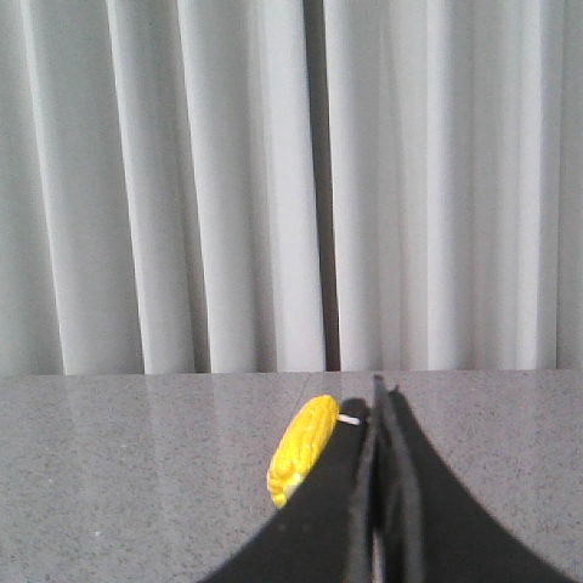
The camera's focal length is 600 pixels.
Figure out whether the corn at (299,451) lies left or right of the hand. Return JSON.
Answer: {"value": "left"}
Am I supposed to move up or down in my camera frame to point at the corn at (299,451)? Return JSON.
Answer: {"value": "down"}
